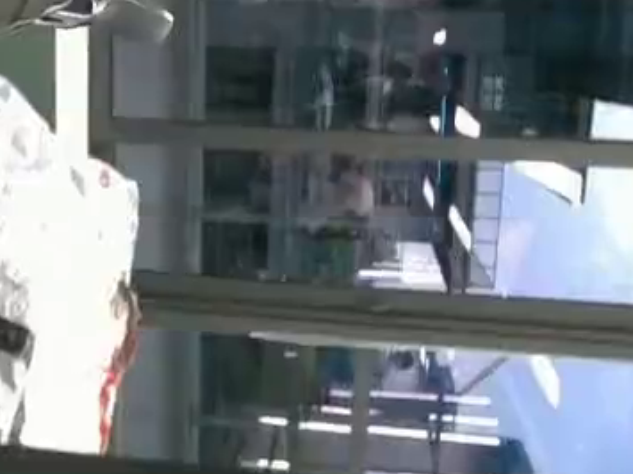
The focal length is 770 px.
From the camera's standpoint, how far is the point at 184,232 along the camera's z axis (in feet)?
6.637

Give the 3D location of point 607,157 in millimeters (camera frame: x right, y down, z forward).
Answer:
(680, -190, 1825)

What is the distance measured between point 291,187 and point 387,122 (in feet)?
0.972

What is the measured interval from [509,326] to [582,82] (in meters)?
0.604

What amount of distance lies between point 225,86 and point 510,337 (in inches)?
36.82

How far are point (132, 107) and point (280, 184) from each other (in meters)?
0.447

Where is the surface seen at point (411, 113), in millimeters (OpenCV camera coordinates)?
(229, -307, 1879)

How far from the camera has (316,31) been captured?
1.872 meters

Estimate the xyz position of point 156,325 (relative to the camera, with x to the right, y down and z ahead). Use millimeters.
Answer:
(-429, 232, 2027)

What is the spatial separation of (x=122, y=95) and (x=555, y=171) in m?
1.117

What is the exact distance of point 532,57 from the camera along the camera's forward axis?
5.939 ft

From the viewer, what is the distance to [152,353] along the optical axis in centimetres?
206.5

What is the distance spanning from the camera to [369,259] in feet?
6.433

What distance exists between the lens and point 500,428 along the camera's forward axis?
1952 mm

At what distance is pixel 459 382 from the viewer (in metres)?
1.943

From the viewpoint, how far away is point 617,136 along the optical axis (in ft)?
5.975

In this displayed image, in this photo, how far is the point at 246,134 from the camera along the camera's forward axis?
1934 millimetres

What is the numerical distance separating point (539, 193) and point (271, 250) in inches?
26.78
